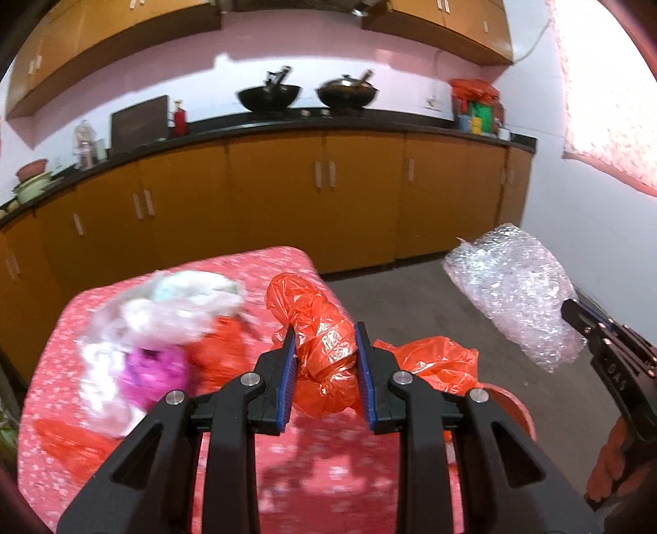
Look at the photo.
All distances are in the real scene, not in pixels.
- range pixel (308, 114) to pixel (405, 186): 54.9 cm
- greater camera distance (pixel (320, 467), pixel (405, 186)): pixel (405, 186)
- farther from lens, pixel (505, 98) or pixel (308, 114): pixel (505, 98)
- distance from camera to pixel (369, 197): 107.7 cm
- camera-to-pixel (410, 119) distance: 144.4 cm
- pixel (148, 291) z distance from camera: 25.0 cm
